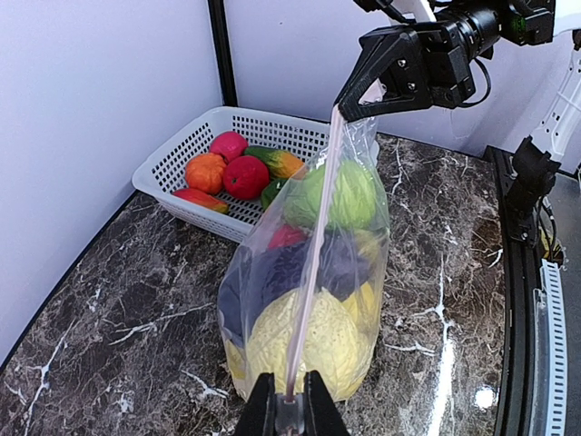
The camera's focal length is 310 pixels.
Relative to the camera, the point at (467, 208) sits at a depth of 51.8 cm.
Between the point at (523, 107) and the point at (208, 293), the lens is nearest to the point at (208, 293).
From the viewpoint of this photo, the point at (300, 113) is 83.0 cm away.
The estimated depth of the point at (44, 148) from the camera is 40.1 cm.
